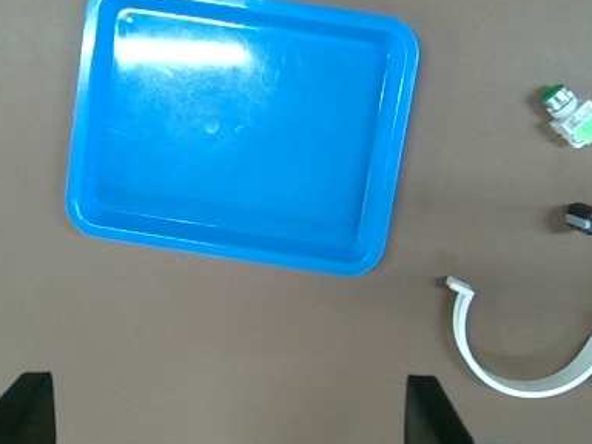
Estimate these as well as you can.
range to pixel (111,262) (mm) = 647
pixel (566,429) / pixel (71,2) distance (mm) = 710
distance from pixel (497,346) to pixel (446,215) (mm) = 158
pixel (111,262) → pixel (313,184) length (mm) = 236
measured depth of pixel (497,346) (mm) = 674
measured depth of pixel (71,2) (mm) = 592
depth of pixel (446,215) (mm) = 644
pixel (566,429) z-depth (mm) = 694
